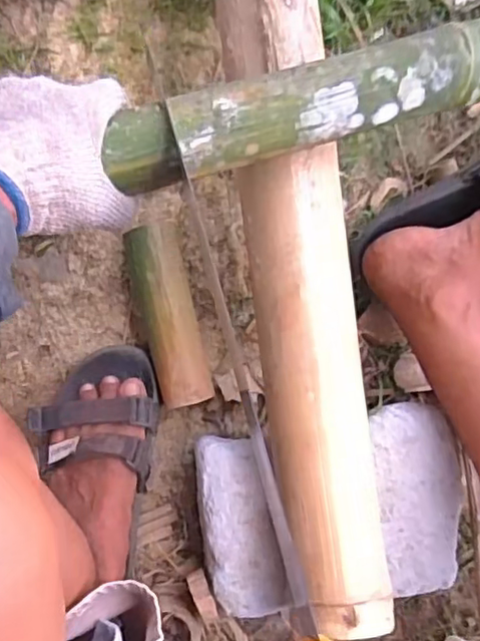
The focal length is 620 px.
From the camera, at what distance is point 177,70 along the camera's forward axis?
2.271 feet

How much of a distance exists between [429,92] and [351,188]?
0.686 ft

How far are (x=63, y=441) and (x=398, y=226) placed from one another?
1.346 ft

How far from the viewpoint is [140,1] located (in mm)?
689

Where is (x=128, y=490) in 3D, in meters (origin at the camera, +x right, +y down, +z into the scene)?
(-0.108, 0.165, 0.575)

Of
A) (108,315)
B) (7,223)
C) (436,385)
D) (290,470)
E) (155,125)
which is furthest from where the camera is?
(108,315)

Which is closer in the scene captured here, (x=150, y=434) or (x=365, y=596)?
(x=365, y=596)

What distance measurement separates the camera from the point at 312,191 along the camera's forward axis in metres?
0.540

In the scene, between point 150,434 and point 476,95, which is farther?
point 150,434

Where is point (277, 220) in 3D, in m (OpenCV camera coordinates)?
(0.030, -0.080, 0.538)

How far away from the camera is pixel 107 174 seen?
462mm

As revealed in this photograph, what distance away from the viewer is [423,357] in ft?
2.007

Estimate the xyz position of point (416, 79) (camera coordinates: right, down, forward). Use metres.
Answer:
(0.128, -0.172, 0.496)

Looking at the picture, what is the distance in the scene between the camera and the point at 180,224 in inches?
25.85

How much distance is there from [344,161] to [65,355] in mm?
369

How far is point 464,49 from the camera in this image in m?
0.500

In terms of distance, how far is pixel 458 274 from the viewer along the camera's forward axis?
0.613 m

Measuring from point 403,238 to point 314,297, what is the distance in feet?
0.568

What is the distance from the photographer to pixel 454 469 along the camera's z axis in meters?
0.609

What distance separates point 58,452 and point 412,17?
604mm

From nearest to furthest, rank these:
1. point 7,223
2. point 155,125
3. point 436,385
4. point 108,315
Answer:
point 7,223 → point 155,125 → point 436,385 → point 108,315

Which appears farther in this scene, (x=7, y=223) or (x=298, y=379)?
(x=298, y=379)

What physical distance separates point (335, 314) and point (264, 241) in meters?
0.087
